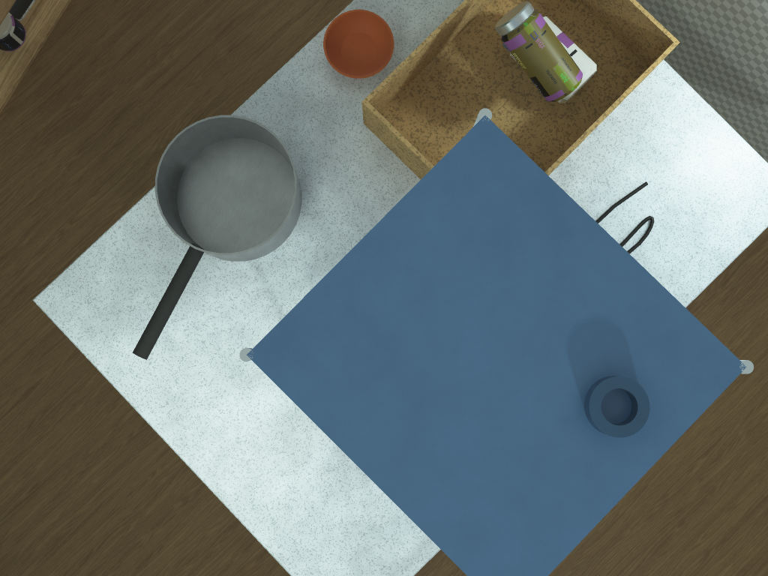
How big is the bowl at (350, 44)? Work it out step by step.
True span ≈ 10.7 cm
Opposite edges: (323, 44), (393, 44)
Span in pixels = 393 - 323 = 70 px
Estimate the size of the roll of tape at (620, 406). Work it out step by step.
True span ≈ 5.7 cm
Opposite edges: (585, 398), (649, 414)
Span in pixels = sqrt((649 - 585)^2 + (414 - 398)^2) = 66 px
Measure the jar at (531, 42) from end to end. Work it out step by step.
True span ≈ 14.1 cm
Opposite edges: (509, 11), (569, 93)
Span in pixels = sqrt((569 - 509)^2 + (93 - 11)^2) = 102 px
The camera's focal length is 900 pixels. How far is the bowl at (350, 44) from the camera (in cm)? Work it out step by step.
Depth = focal length * true span / span in pixels = 900 * 10.7 / 70 = 137.6 cm
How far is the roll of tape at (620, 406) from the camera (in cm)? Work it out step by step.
Depth = focal length * true span / span in pixels = 900 * 5.7 / 66 = 77.7 cm
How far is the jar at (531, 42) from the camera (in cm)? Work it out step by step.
Depth = focal length * true span / span in pixels = 900 * 14.1 / 102 = 124.4 cm
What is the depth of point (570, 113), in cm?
138.4
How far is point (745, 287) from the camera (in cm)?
229.7
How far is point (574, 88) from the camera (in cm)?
126.4
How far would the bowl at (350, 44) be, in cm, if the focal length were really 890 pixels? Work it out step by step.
Depth = focal length * true span / span in pixels = 890 * 10.7 / 70 = 136.0 cm
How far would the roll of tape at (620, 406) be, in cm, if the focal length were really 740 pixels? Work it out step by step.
Depth = focal length * true span / span in pixels = 740 * 5.7 / 66 = 63.9 cm
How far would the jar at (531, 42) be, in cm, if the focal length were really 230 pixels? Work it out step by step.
Depth = focal length * true span / span in pixels = 230 * 14.1 / 102 = 31.8 cm
